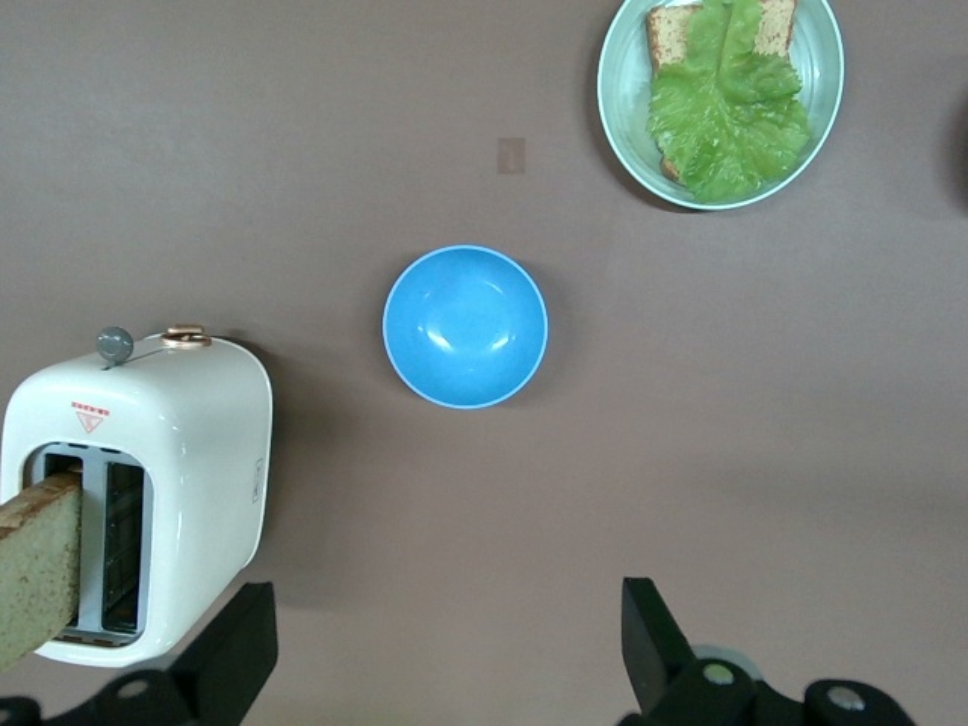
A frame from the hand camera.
Does the bright blue bowl stretch wider than 0.08 m?
yes
Which is nearer in depth, the bright blue bowl or the white toaster? Tell me briefly.
It looks like the white toaster is nearer.
